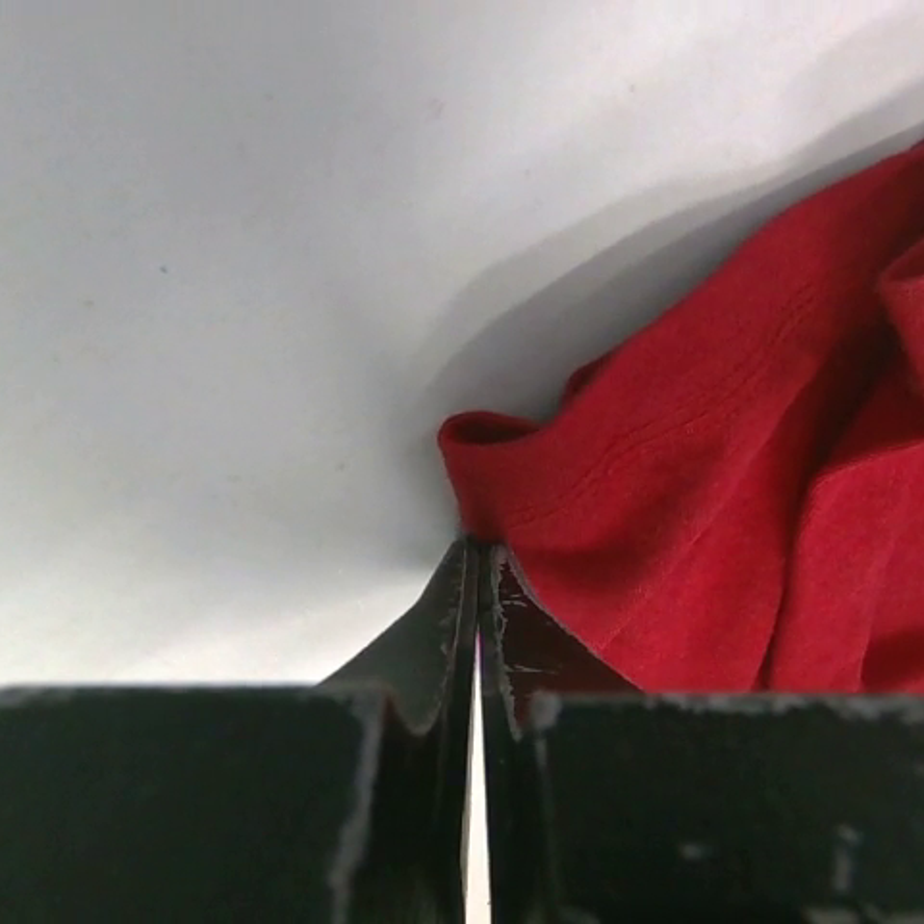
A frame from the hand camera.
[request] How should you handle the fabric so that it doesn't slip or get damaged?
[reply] Keep a firm but gentle grip on its edge and move slowly so it doesn't slip or snag.
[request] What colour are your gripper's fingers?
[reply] They are black, with worn greyish edges.
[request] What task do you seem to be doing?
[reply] I seem to be gripping a piece of cloth by its edge, perhaps to fold, move or straighten it.
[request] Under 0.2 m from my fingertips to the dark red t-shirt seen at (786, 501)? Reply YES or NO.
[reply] YES.
